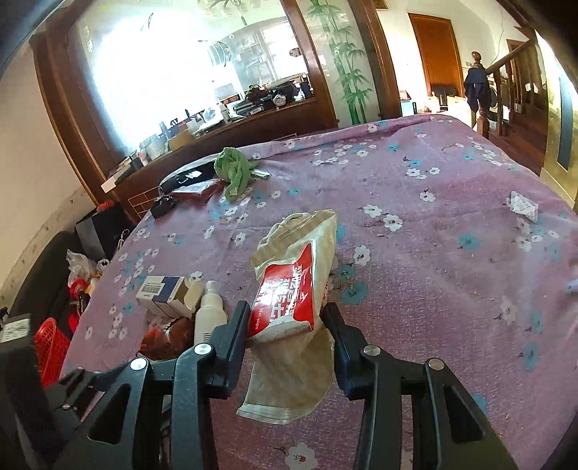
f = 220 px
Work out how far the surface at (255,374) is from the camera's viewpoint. 9.8 cm.
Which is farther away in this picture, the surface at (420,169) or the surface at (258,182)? The surface at (258,182).
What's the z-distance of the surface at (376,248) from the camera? 21.1 cm.
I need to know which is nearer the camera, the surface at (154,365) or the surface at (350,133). The surface at (154,365).
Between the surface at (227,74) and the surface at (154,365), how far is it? 99.7 cm.
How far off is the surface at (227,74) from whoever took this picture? 67.8 cm.
